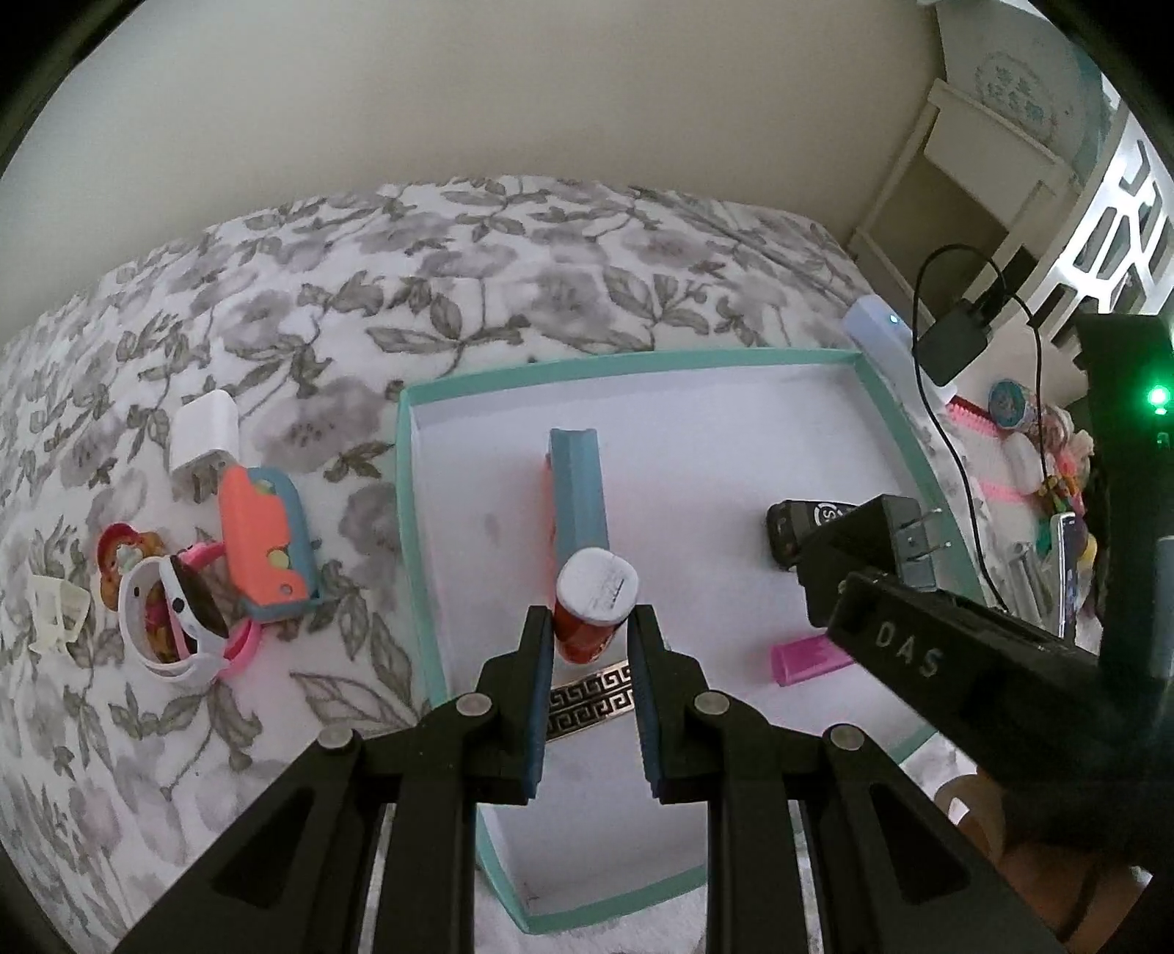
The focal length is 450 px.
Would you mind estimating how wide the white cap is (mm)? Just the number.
20
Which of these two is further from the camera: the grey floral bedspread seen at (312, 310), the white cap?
grey floral bedspread
